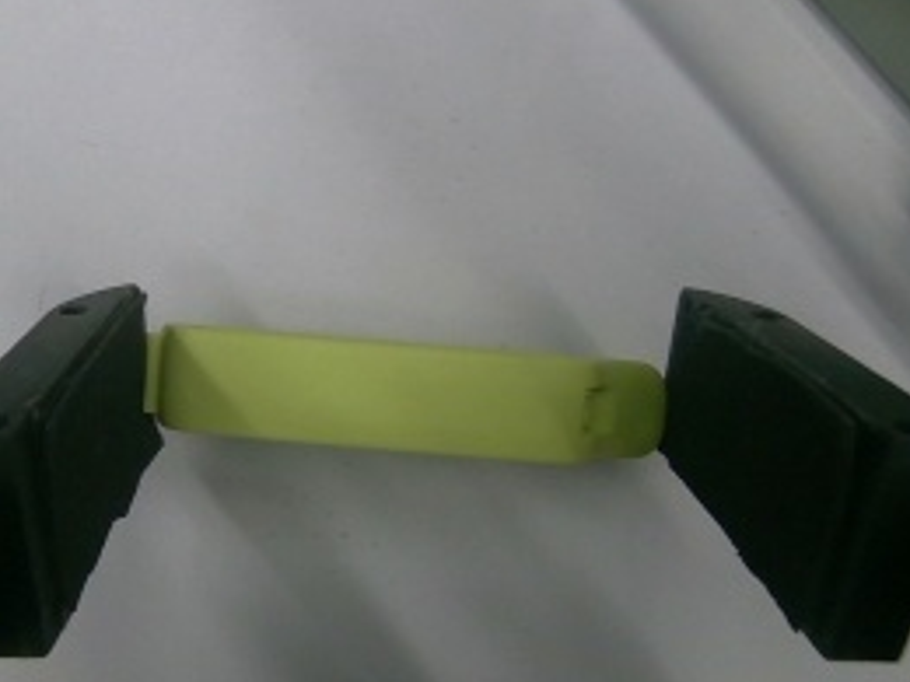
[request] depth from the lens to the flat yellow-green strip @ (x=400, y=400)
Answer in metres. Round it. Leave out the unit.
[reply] 0.09
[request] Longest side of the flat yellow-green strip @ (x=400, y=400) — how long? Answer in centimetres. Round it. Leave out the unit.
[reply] 6
